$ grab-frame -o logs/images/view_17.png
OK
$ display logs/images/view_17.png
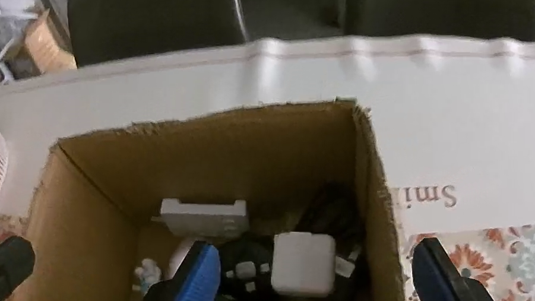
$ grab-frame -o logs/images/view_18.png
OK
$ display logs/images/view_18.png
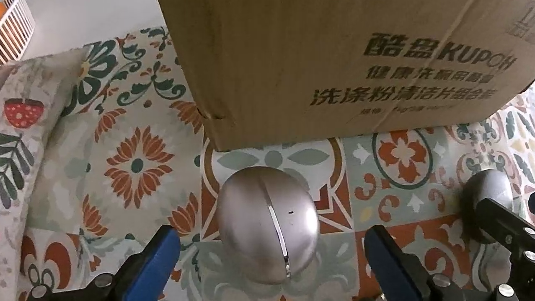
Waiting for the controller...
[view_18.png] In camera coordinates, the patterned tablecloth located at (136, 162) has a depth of 159 mm.
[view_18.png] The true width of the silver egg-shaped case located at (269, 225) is 50 mm.
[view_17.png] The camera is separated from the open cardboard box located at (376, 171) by 199 mm.
